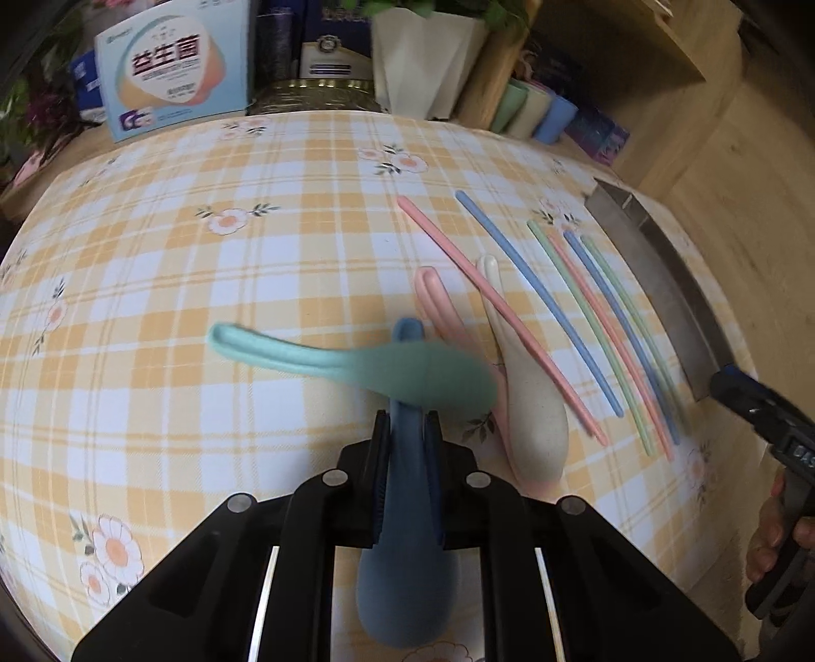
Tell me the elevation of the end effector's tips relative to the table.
2.0 centimeters
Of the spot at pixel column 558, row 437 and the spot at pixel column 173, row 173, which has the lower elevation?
The spot at pixel column 173, row 173
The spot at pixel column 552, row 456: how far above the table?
1.9 centimeters
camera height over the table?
14.8 centimeters
